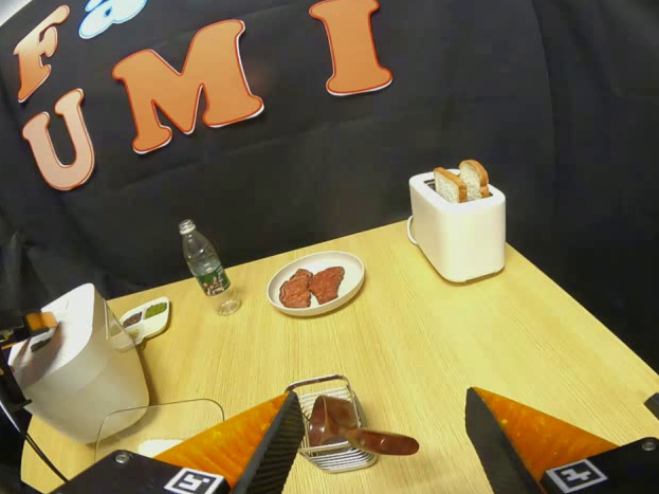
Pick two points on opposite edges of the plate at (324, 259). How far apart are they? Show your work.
Actual span ~ 20.1 cm
Edge pixels: (268, 300), (364, 268)
Span in pixels = sqrt((364 - 268)**2 + (300 - 268)**2) = 101 px
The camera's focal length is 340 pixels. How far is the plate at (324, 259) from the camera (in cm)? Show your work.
Depth = focal length * actual span / span in pixels = 340 * 20.1 / 101 = 67.7 cm
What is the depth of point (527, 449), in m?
0.082
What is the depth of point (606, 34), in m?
0.507
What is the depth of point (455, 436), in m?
0.302
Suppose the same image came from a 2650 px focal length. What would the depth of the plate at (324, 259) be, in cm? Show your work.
Depth = focal length * actual span / span in pixels = 2650 * 20.1 / 101 = 527.4 cm
